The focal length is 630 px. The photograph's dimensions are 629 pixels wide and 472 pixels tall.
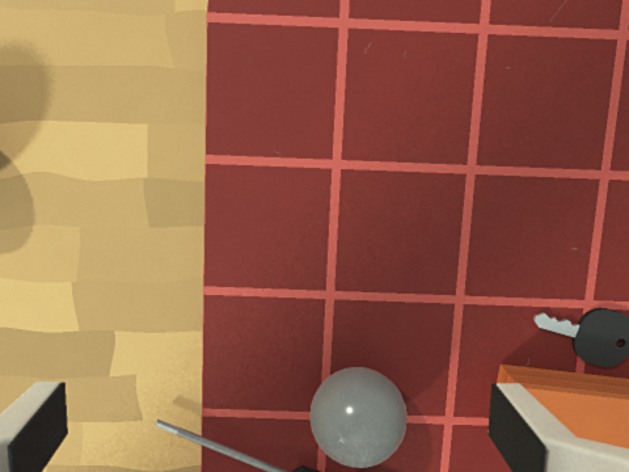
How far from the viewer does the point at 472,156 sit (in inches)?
10.34

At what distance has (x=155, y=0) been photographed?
0.25 metres

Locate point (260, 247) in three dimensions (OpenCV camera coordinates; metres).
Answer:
(-0.023, 0.005, 0.266)

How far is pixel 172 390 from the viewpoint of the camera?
278 mm

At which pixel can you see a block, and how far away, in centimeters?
(627, 411), 26.1 centimeters

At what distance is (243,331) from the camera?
0.27 m

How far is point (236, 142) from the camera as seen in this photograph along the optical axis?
0.26 metres

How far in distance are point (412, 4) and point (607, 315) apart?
155mm

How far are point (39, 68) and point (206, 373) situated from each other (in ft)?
0.47

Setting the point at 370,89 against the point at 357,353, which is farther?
the point at 357,353

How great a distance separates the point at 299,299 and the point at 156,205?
73mm

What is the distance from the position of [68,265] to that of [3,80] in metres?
0.08

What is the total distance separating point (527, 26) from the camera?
0.25m

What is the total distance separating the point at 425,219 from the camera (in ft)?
0.88

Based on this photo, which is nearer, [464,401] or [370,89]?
[370,89]

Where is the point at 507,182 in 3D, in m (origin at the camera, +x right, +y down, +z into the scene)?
(0.081, -0.022, 0.265)

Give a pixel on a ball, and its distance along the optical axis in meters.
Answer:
(358, 417), 0.241 meters

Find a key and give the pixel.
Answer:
(595, 334)

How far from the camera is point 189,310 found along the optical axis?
0.27 meters
